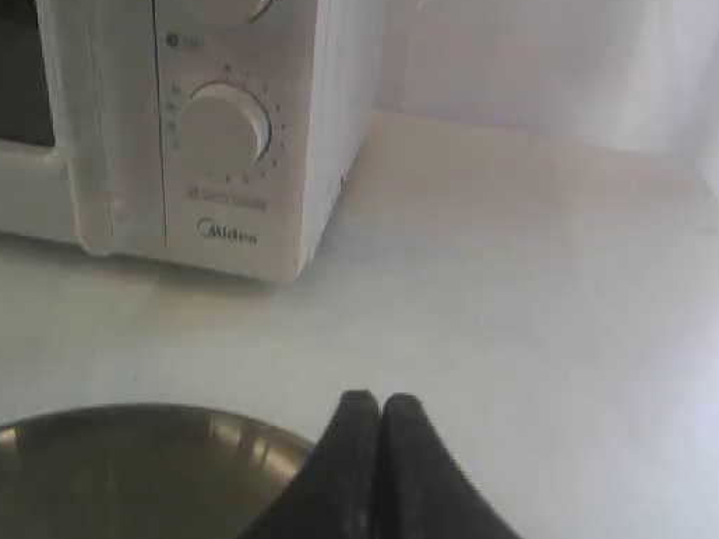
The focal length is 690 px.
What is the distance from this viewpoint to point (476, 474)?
12.95 inches

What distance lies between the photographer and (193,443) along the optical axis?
1.007 feet

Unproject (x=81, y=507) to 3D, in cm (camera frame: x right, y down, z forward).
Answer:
(-11.2, 9.6, 28.5)

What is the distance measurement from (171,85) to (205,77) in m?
0.020

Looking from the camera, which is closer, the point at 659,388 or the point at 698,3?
the point at 659,388

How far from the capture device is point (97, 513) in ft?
0.932

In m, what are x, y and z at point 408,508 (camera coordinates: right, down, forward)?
(0.006, 0.028, 0.081)

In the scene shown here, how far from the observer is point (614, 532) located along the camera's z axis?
12.10 inches

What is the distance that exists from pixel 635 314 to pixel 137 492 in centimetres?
33.4

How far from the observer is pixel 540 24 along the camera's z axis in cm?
70.7

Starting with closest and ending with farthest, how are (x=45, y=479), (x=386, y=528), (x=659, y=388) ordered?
(x=386, y=528) → (x=45, y=479) → (x=659, y=388)

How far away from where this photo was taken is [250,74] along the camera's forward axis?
0.362 metres

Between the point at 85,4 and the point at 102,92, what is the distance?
0.158 ft

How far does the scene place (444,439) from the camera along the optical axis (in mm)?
346

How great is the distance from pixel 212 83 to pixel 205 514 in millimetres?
214

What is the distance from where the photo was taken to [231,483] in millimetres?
296

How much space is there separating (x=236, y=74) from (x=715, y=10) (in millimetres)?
545

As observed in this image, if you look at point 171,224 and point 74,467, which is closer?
point 74,467

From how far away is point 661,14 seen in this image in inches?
27.02

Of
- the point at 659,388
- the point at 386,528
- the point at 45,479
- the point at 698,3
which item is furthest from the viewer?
the point at 698,3

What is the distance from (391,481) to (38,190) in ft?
1.277

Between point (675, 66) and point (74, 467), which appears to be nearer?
point (74, 467)

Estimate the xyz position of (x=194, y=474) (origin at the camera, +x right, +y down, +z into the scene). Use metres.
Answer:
(-0.070, 0.087, 0.299)
